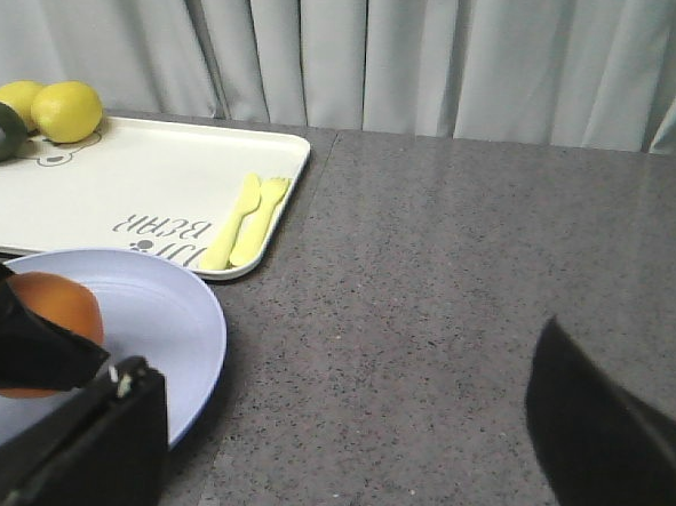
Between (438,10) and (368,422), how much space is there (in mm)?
470

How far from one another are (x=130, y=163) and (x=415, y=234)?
0.318 meters

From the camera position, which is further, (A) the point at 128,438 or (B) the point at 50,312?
(B) the point at 50,312

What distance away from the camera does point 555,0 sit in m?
0.587

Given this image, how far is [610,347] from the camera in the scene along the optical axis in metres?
0.410

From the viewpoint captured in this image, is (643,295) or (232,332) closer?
(232,332)

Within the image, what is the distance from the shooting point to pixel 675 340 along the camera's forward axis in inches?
16.43

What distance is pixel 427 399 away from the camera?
36.8cm

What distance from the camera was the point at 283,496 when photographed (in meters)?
0.312

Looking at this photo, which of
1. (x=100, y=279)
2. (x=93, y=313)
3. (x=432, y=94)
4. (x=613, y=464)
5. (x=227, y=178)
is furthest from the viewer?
(x=432, y=94)

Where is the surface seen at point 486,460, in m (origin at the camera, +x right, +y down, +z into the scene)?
(0.086, 0.121, 0.334)

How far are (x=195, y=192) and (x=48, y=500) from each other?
50.6 cm

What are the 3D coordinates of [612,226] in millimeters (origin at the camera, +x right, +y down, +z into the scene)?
(259, -25, 538)

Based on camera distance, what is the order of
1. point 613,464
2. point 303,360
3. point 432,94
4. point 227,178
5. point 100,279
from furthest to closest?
point 432,94, point 227,178, point 100,279, point 303,360, point 613,464

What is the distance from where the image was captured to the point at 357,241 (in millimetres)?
508

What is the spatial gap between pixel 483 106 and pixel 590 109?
120mm

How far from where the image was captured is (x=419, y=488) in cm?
31.9

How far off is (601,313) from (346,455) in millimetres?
235

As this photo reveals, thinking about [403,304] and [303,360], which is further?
[403,304]

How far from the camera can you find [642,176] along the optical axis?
620 mm

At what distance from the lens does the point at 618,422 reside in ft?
0.277

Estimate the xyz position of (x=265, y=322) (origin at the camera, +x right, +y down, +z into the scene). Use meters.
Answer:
(-0.054, 0.052, 0.422)

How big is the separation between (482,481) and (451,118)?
0.475 meters
